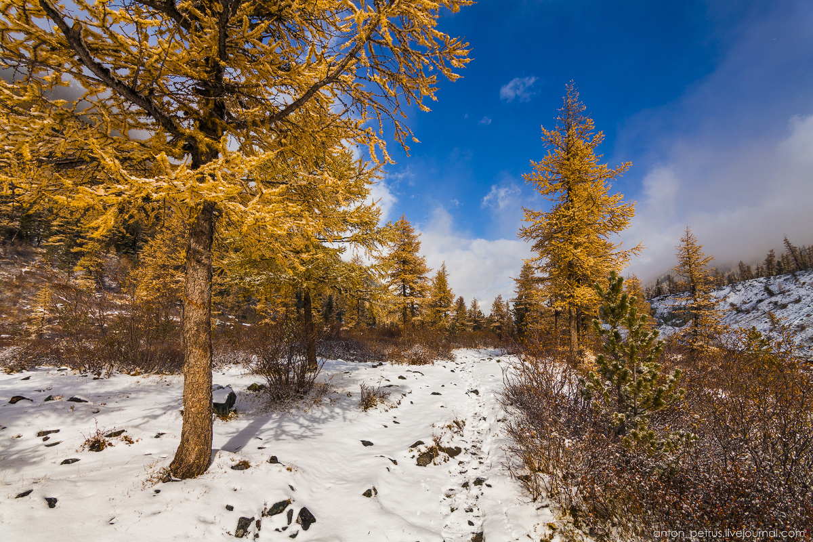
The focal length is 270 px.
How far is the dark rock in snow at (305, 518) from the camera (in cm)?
327.3
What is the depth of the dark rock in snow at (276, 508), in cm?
334.4
